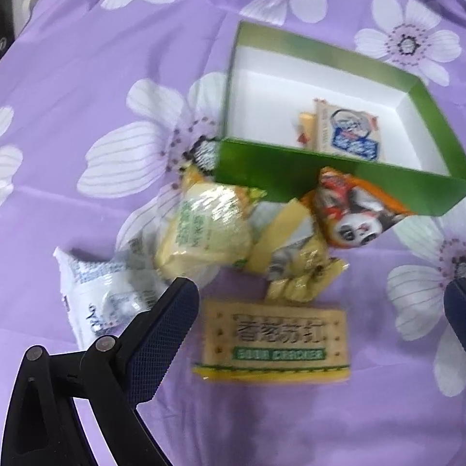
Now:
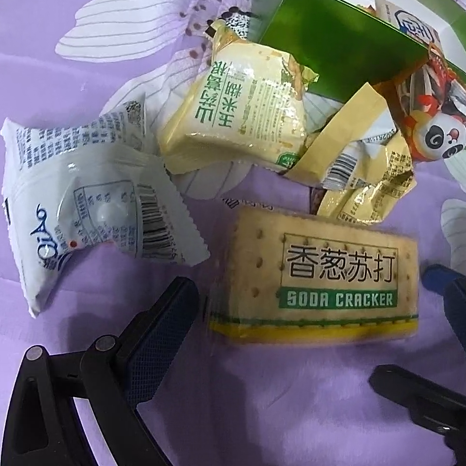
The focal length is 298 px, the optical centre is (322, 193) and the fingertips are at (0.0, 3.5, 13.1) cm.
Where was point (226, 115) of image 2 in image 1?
[195, 238]
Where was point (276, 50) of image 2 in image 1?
[225, 184]
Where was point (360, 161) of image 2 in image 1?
[288, 260]
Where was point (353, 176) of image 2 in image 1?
[286, 270]
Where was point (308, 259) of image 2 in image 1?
[252, 329]
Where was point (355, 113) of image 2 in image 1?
[280, 227]
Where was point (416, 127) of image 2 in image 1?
[330, 229]
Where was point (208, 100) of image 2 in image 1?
[183, 229]
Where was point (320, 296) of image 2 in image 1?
[262, 353]
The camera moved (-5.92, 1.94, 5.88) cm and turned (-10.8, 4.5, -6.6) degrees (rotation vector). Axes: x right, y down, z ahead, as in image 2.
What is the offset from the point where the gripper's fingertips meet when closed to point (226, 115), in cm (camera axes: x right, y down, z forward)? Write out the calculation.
Same point in image 1: (195, 238)
Lens distortion: too large to triangulate
Depth by eye ≈ 12.6 cm
Right of the camera ≈ -4.3 cm
Down from the camera ≈ -3.5 cm
Offset = (right, down, depth) - fingertips = (-4.3, -3.5, 12.6) - (0.0, 3.5, 13.1) = (-4.3, -7.0, -0.5) cm
Between the fingers? no
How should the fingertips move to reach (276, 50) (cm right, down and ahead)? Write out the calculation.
Same point in image 1: (225, 184)
Lens distortion: noticeable, but triangulation still works here
Corrected for the turn = (225, 184) rotated by (10.8, -4.5, 6.6) degrees = (200, 112)
Shift in x = 200 - 276 = -76 px
Pixels from centre = 200 - 322 = -122 px
Depth = (focal length · move right - pixels from centre · move ahead) / shift = (298 · (-5.92) - (-122) · 5.88) / (-76) = (-1764.16 - (-717.36)) / (-76) = -1046.8 / (-76) = 13.8 cm
Right of the camera ≈ -2.3 cm
Down from the camera ≈ -7.3 cm
Offset = (right, down, depth) - fingertips = (-2.3, -7.3, 13.8) - (0.0, 3.5, 13.1) = (-2.3, -10.8, 0.7) cm
Between the fingers? no
